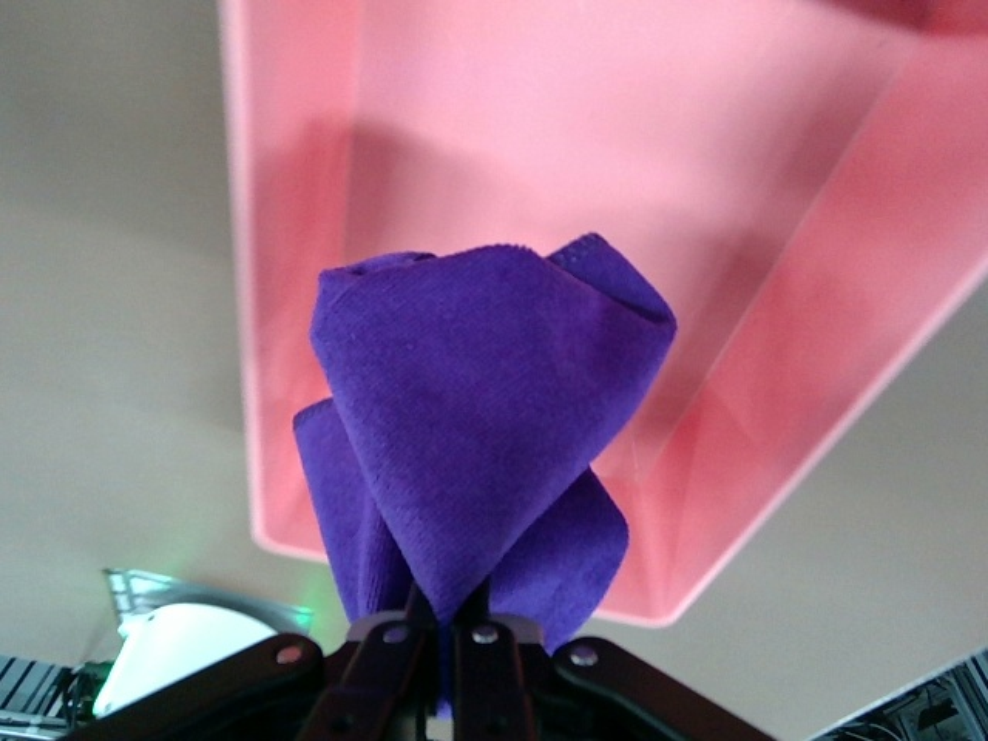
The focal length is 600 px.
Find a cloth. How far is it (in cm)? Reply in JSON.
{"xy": [485, 369], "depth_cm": 14.9}
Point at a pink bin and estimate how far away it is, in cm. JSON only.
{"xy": [780, 155], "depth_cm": 26.4}
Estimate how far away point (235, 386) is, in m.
0.388
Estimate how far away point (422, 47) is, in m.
0.246
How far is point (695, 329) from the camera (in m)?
0.327
